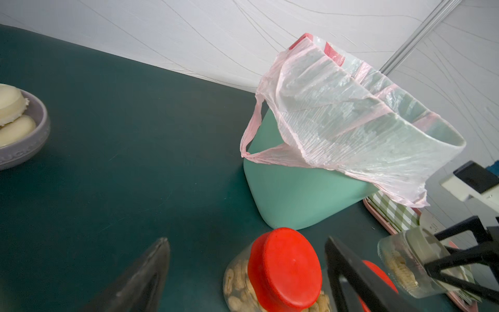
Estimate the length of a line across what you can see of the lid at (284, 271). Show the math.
Real size ≈ 7.0 cm
Endpoints: (251, 284), (318, 258)
Size in pixels = √((318 - 251)² + (284 - 258)²) = 72 px
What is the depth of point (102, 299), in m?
0.059
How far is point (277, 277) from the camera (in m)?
0.152
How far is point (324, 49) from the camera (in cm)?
28.6
